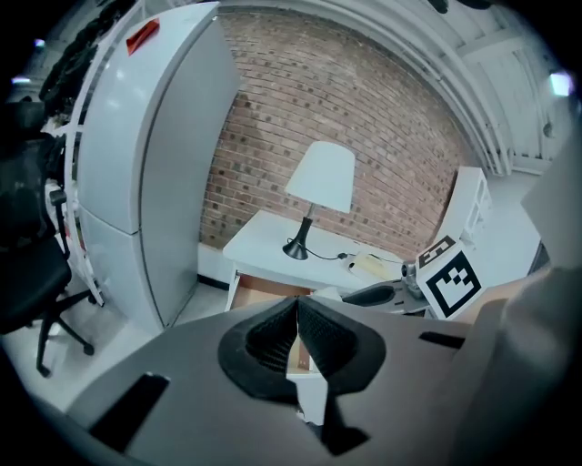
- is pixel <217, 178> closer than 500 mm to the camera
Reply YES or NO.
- NO
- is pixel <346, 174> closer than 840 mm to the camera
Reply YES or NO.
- YES
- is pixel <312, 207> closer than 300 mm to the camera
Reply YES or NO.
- NO
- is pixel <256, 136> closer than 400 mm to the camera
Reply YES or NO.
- NO
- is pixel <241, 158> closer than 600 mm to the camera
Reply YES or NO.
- NO
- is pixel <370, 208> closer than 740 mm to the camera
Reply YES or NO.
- NO
